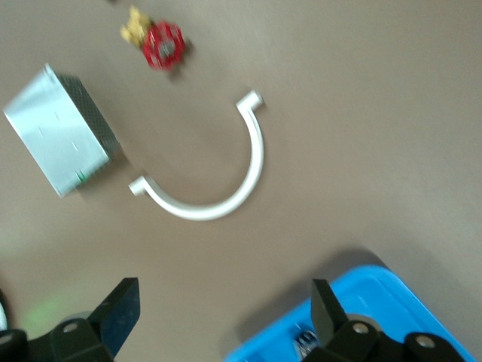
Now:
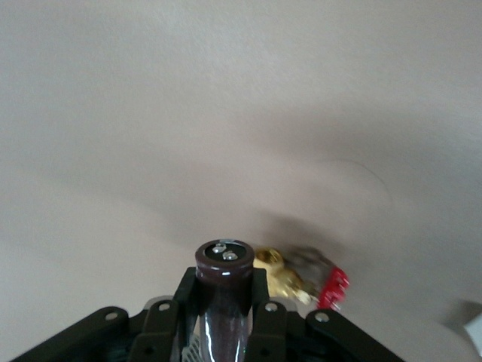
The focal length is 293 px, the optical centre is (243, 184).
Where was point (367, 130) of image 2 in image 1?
out of view
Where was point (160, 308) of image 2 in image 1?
on the gripper
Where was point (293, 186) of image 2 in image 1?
out of view
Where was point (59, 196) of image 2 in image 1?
out of view
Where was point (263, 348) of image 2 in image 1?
on the gripper
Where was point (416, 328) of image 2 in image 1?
[217, 104]
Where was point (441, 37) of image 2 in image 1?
out of view
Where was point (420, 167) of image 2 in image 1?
out of view
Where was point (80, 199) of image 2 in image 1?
out of view
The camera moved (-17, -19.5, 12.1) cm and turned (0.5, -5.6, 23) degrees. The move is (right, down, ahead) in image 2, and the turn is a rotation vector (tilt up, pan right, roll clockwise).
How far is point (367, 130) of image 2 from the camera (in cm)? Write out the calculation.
Same point in image 1: out of view, so can't triangulate
Depth: about 20.0 cm
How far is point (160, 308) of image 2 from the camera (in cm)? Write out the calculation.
Same point in image 1: it moves with the camera, so can't triangulate
Depth: about 11.7 cm
